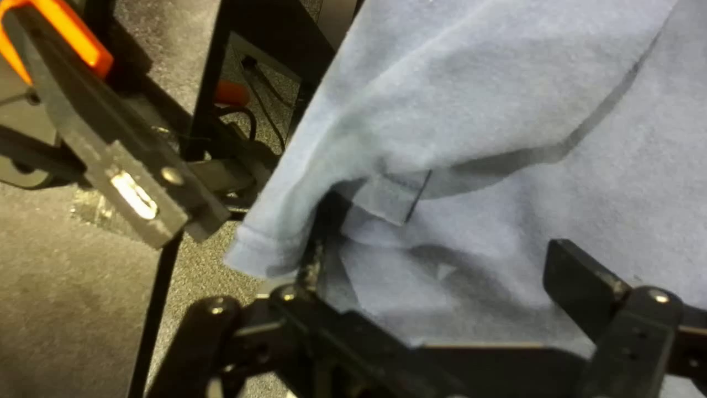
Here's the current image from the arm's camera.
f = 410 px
In camera coordinates, point (692, 119) has a depth of 13.8 cm.
The straight-line distance between point (347, 16) and point (261, 36) is 38.4 cm.
Measured from the camera, point (261, 36) is 42.5 cm away.
Seen from the camera, point (335, 24) lies further off than point (681, 304) by about 64.5 cm.
The vector from point (335, 24) to point (322, 24) has a length of 2.4 cm.
Point (322, 24) sits 76.0 cm from the camera.
